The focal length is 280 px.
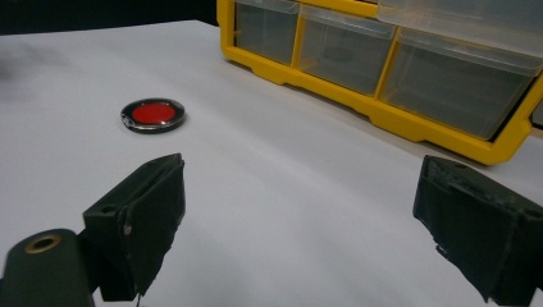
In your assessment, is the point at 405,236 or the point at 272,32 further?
the point at 272,32

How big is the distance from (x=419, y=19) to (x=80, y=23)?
0.606 metres

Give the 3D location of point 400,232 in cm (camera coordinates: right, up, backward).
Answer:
(9.1, -5.6, -19.6)

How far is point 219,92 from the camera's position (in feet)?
1.166

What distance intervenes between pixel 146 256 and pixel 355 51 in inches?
12.36

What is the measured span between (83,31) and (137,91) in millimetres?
304

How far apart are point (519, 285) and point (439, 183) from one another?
0.029 m

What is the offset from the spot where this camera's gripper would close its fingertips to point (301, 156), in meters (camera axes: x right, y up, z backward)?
(0.020, 0.003, -0.147)

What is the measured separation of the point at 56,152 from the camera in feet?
0.754

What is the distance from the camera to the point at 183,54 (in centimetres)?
46.0

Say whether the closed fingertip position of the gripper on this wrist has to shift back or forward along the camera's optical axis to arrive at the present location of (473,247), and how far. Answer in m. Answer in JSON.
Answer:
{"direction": "back", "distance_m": 0.041}

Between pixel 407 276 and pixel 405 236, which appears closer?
pixel 407 276

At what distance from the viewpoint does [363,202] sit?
21.6cm

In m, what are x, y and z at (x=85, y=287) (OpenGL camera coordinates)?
(-0.033, -0.024, -0.049)

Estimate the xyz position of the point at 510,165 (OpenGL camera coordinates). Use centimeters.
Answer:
(24.4, -1.3, -28.2)

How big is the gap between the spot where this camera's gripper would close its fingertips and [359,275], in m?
0.095

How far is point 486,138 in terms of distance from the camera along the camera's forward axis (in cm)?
26.5

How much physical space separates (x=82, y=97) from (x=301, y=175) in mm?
261

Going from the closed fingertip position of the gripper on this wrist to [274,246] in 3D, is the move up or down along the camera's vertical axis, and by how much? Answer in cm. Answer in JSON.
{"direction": "down", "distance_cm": 5.3}

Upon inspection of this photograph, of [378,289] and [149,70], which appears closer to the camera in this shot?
[378,289]

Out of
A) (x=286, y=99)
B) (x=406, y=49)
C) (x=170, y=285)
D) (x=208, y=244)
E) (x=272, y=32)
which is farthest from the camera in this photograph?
(x=272, y=32)

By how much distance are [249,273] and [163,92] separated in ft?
0.847

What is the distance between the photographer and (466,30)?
22.8cm

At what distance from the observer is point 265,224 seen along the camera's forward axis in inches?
7.48

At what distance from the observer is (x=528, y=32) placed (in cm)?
20.8

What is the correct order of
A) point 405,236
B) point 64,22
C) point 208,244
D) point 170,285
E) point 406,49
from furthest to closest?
point 64,22 > point 406,49 > point 405,236 > point 208,244 > point 170,285

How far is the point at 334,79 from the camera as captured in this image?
0.350 m
